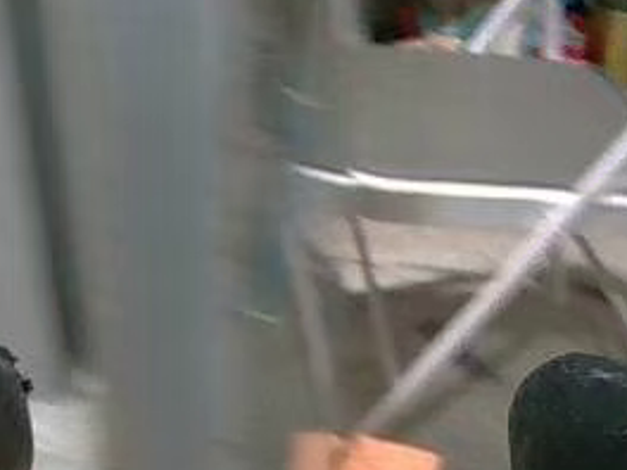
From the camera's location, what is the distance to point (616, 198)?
3.087 feet

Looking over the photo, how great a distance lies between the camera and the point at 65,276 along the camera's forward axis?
0.722 ft

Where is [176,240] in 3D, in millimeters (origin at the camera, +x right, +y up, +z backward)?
(-31, -2, -217)

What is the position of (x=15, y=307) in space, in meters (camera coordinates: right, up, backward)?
(-0.072, -0.017, -0.225)

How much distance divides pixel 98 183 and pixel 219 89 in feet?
0.11

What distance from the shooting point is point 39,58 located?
0.623 feet

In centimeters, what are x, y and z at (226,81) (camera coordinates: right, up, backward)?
(-1.9, 3.2, -20.9)

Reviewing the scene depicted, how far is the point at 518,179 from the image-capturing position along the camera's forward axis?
93.3cm

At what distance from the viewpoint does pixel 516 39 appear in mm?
1393

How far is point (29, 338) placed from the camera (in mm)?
230

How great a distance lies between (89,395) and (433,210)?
2.308 ft

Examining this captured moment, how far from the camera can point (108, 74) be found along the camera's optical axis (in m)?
0.19

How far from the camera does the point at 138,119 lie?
19.9cm

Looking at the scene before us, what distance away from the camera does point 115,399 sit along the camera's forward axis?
0.783 feet
